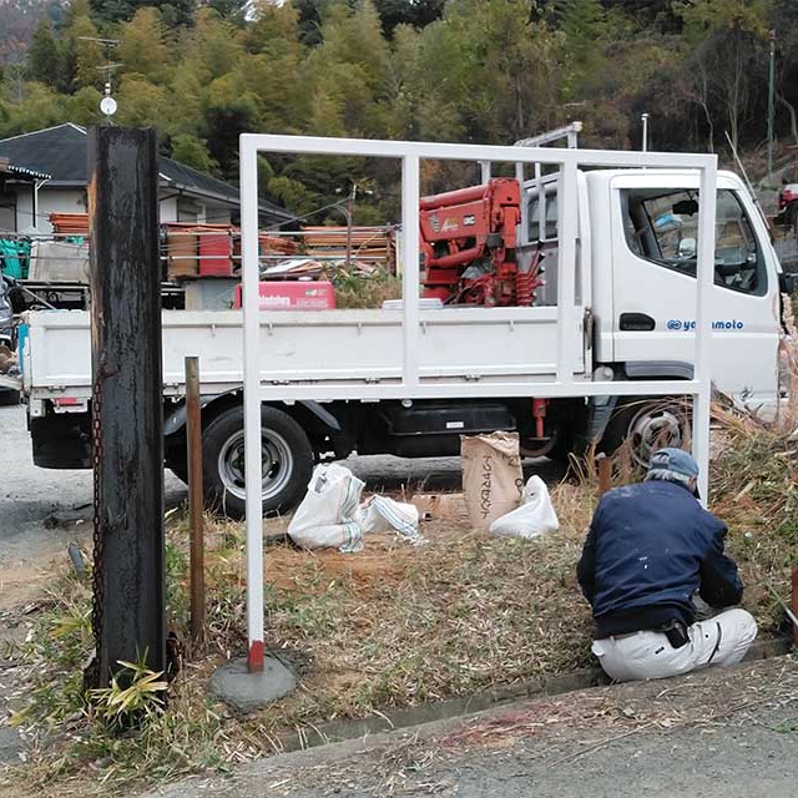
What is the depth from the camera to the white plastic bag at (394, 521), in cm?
748.4
